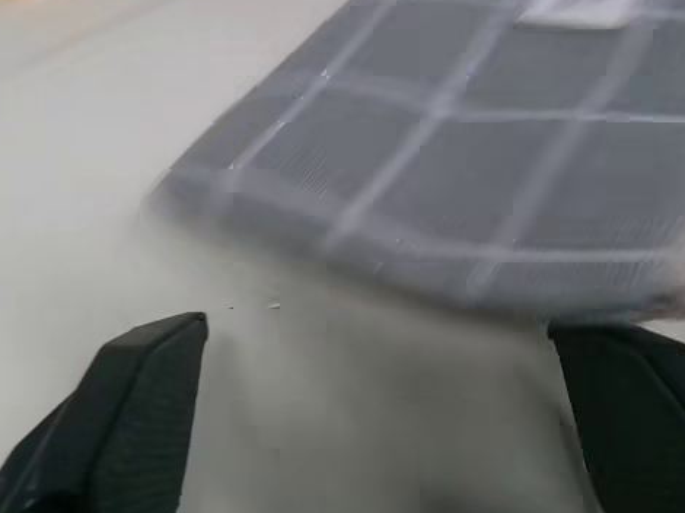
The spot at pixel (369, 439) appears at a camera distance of 10.2 cm.
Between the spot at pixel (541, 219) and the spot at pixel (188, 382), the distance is 6.7 cm.
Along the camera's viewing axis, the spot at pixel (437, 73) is 14.5 cm out.
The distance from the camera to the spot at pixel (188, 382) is 9.5 cm.
